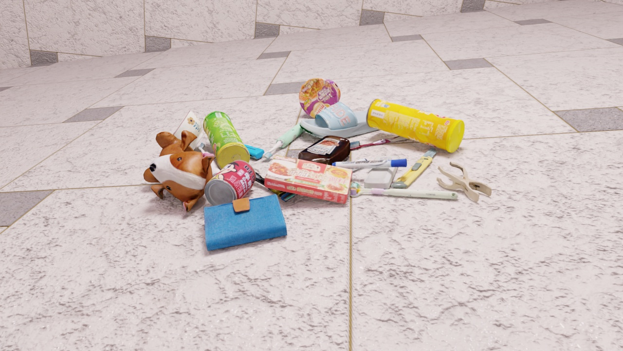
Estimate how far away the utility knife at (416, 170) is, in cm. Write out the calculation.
Edges: (392, 187), (435, 149)
Real size across the line of sight ≈ 11.6 cm
Apparent size = sqrt((435 - 392)^2 + (187 - 149)^2) = 57 px
Focal length ≈ 450 px
Depth = focal length * real size / apparent size = 450 * 11.6 / 57 = 91.6 cm
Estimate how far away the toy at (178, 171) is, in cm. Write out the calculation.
Edges: (192, 133), (162, 199)
Real size across the line of sight ≈ 14.3 cm
Apparent size = sqrt((192 - 162)^2 + (199 - 133)^2) = 72 px
Depth = focal length * real size / apparent size = 450 * 14.3 / 72 = 89.4 cm
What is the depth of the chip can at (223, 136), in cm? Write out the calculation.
Edges: (214, 111), (234, 161)
Real size across the line of sight ≈ 12.4 cm
Apparent size = sqrt((234 - 214)^2 + (161 - 111)^2) = 54 px
Depth = focal length * real size / apparent size = 450 * 12.4 / 54 = 103.3 cm
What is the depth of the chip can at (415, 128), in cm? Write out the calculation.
Edges: (367, 113), (462, 137)
Real size across the line of sight ≈ 22.0 cm
Apparent size = sqrt((462 - 367)^2 + (137 - 113)^2) = 98 px
Depth = focal length * real size / apparent size = 450 * 22.0 / 98 = 101.0 cm
